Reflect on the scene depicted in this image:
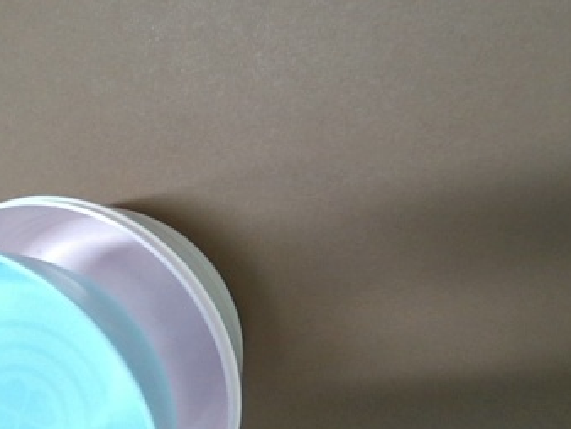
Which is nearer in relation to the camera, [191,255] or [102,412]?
[102,412]

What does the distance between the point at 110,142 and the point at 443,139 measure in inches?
4.53

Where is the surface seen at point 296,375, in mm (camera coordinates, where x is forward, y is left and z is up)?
(234, -4, -58)

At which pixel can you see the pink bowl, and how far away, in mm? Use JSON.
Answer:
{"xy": [147, 284], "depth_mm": 231}

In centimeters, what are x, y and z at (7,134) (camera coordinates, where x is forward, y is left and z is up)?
(24.3, 10.7, 3.1)

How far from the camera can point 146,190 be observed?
235 millimetres

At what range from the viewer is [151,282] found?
0.757ft

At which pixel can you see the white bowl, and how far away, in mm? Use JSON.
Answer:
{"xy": [222, 301], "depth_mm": 221}

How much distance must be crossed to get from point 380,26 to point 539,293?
0.098 meters

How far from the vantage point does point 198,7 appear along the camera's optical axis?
0.729 ft

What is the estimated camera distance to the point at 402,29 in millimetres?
211

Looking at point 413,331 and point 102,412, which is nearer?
point 102,412

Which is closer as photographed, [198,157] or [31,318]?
[31,318]

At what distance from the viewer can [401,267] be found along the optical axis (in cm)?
22.1

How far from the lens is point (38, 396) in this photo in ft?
0.620

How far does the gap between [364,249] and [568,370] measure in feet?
0.244

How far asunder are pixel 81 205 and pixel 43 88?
4.7 centimetres

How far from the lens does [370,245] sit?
0.222m

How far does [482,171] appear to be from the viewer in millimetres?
212
